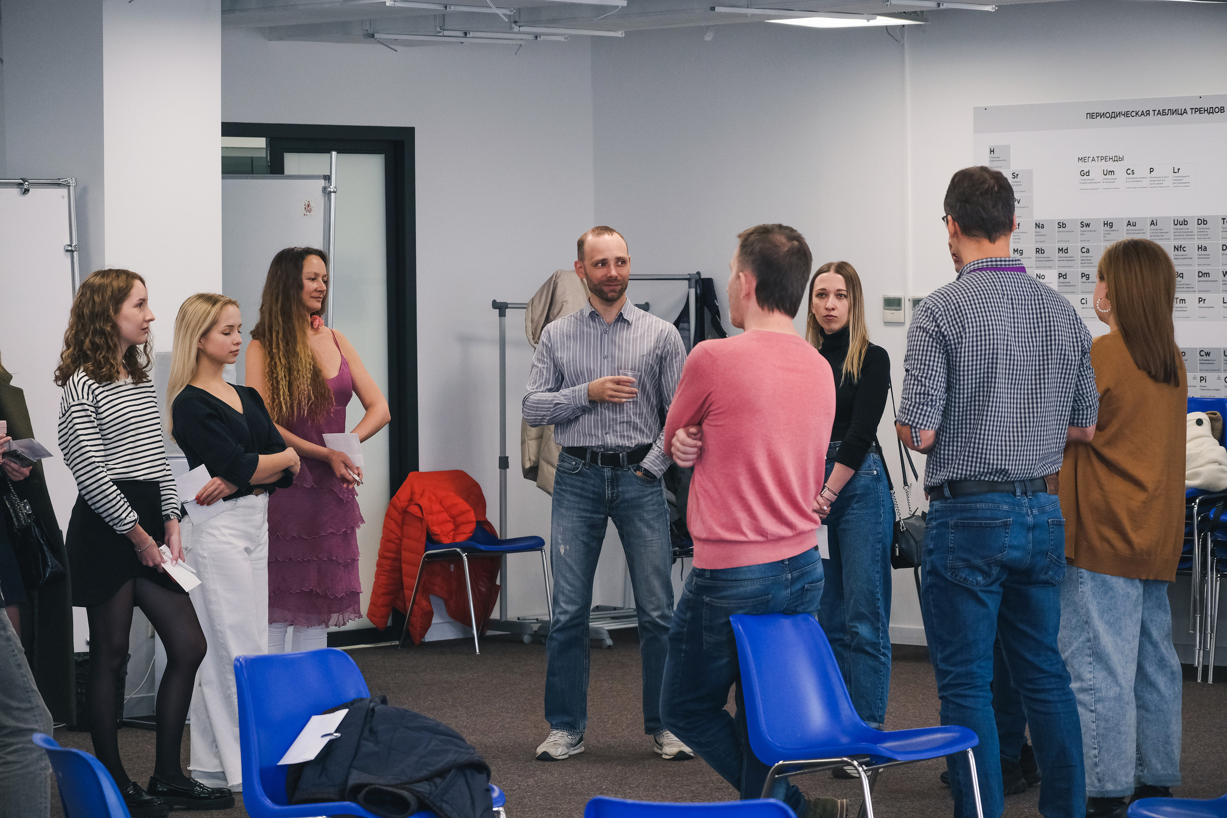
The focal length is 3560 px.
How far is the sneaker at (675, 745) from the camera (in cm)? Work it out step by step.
Opposite edges: (657, 732), (689, 759)
Actual size across the view ≈ 14.4 cm
Size in the image = √((689 - 657)² + (759 - 732)²) = 42 px
Depth = focal length · actual size / size in the image = 3560 · 14.4 / 42 = 1220.6 cm
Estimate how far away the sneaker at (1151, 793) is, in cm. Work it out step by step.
Opposite edges: (1130, 799), (1172, 793)
Actual size across the view ≈ 12.7 cm
Size in the image = √((1172 - 1130)² + (799 - 793)²) = 42 px
Depth = focal length · actual size / size in the image = 3560 · 12.7 / 42 = 1076.5 cm
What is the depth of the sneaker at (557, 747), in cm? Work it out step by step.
Opposite edges: (536, 749), (584, 749)
Actual size across the view ≈ 16.3 cm
Size in the image = 584 - 536 = 48 px
Depth = focal length · actual size / size in the image = 3560 · 16.3 / 48 = 1208.9 cm
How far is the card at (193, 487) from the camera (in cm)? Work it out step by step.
Opposite edges: (186, 472), (209, 519)
Actual size across the view ≈ 16.5 cm
Size in the image = √((209 - 186)² + (519 - 472)²) = 52 px
Depth = focal length · actual size / size in the image = 3560 · 16.5 / 52 = 1129.6 cm
